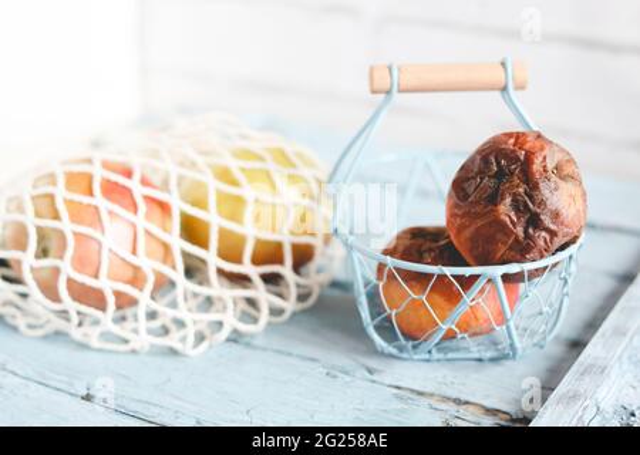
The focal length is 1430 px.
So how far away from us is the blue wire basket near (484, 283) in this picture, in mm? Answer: 735 millimetres.
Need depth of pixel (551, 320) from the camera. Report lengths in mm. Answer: 791 millimetres.
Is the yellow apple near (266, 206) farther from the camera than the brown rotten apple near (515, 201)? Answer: Yep.
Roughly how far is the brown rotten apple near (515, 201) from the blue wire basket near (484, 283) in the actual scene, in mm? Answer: 51 millimetres.
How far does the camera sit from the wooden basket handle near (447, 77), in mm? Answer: 764 millimetres.
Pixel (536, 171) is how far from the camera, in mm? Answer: 708 millimetres.
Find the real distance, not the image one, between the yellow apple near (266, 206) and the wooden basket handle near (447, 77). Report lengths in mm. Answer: 137 millimetres.
